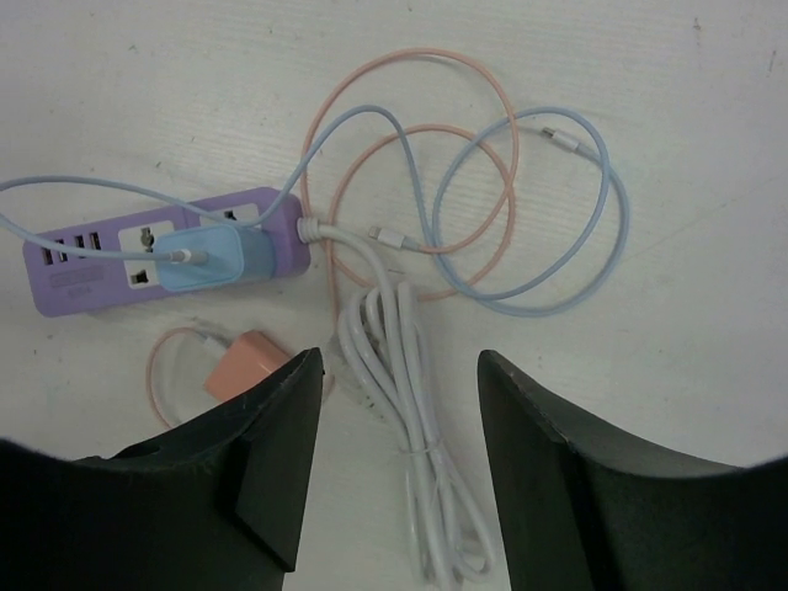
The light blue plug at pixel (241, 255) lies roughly 105 mm from the fingertips.
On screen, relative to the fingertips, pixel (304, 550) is lower.
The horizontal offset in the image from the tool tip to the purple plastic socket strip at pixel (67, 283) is 190 mm to the left.
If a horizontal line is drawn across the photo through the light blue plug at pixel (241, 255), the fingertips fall below it.
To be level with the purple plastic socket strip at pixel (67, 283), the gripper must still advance 100 mm.
